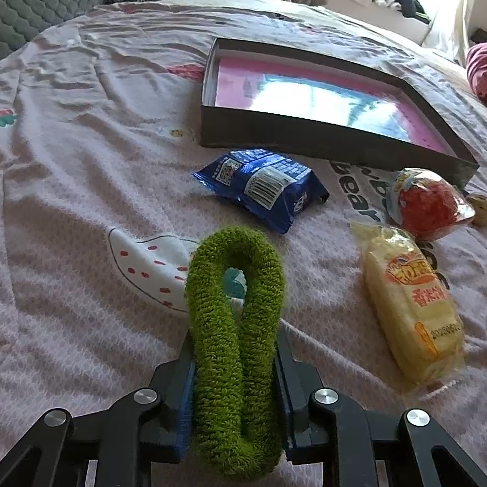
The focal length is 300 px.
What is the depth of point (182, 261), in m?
0.158
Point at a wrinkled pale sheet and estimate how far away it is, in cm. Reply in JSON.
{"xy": [8, 312], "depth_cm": 12.3}
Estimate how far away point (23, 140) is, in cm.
19.9
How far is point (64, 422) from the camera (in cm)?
6.3
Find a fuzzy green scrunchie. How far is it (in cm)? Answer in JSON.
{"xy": [237, 434], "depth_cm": 8.2}
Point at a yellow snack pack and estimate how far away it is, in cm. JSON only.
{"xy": [414, 308], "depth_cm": 12.9}
